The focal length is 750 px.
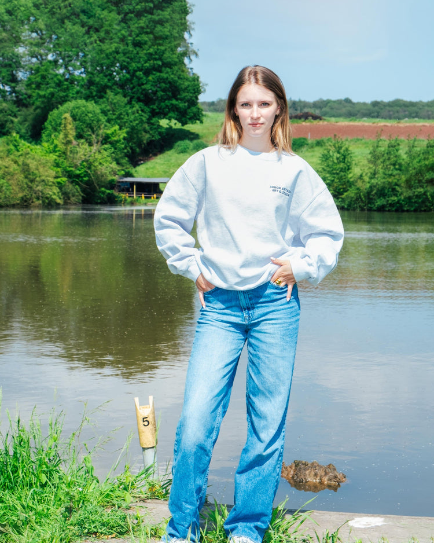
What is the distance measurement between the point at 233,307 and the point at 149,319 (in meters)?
6.55

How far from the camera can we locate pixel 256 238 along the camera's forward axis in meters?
2.93

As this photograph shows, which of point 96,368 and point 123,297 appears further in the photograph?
point 123,297

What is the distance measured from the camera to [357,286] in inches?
508

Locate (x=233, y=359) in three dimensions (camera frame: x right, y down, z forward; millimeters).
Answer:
(64, 342, 2895)

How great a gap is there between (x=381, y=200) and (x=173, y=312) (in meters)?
40.6

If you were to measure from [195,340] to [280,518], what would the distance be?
0.86 meters

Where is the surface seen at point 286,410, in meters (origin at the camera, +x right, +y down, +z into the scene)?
(0.27, 0.54, 2.92)

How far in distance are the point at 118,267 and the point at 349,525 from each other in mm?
12082

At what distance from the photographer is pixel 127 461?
15.1 ft

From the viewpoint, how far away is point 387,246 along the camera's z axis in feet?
65.8

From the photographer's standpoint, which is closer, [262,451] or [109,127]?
[262,451]

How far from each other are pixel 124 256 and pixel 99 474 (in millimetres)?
12890

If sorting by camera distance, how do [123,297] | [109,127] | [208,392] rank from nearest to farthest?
[208,392], [123,297], [109,127]

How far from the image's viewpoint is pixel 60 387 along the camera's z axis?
20.4 feet

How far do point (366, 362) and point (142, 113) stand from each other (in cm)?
7095

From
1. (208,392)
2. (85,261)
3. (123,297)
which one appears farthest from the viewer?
(85,261)

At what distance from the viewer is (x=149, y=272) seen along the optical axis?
14.4 meters

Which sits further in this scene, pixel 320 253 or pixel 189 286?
pixel 189 286

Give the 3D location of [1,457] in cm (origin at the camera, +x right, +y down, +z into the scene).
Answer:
(-101, 87, 349)

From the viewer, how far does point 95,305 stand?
10389 mm

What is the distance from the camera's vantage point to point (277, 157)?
120 inches

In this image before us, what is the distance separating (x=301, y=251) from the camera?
301 cm
